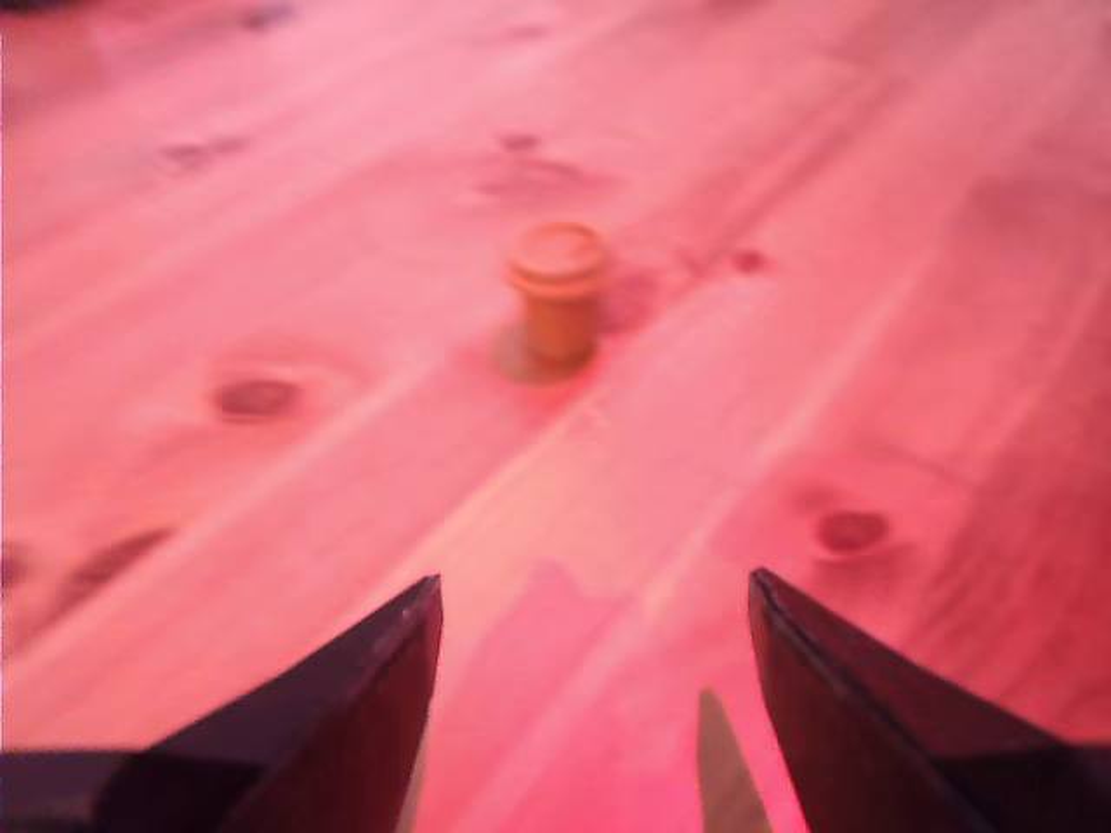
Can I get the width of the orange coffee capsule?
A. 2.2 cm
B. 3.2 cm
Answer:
A
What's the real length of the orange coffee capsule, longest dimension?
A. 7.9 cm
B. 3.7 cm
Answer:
B
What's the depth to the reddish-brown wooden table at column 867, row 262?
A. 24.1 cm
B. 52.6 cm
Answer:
A
